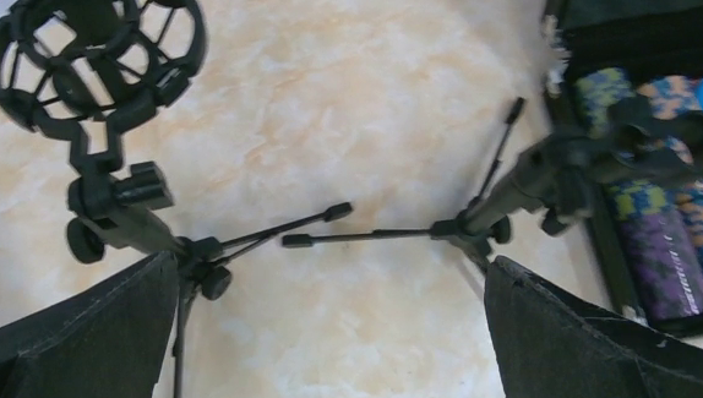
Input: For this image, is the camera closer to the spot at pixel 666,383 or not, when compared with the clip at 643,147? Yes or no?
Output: yes
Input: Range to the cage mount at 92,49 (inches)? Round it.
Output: Depth: 8 inches.
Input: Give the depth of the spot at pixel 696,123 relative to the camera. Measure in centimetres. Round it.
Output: It's 21 centimetres away.
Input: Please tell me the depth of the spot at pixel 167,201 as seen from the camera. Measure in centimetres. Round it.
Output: 20 centimetres from the camera.
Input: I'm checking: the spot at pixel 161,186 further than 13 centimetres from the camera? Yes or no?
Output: yes
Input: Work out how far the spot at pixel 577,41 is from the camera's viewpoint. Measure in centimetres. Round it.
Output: Its depth is about 39 centimetres.
